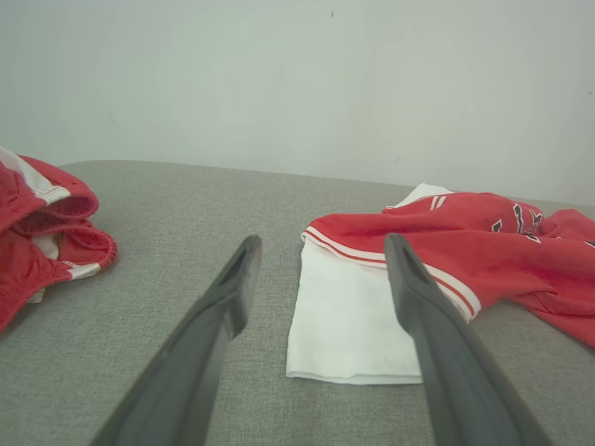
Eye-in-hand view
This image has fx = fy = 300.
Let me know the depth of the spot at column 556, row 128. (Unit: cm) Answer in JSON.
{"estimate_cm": 63.3}
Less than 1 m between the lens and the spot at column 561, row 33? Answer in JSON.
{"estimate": true}
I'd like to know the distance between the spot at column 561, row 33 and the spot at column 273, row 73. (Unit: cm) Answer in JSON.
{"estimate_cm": 58.0}
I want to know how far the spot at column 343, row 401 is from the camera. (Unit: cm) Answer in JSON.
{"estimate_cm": 18.5}
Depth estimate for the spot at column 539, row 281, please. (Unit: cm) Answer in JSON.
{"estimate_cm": 23.5}
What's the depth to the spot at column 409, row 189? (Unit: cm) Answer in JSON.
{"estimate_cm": 47.1}
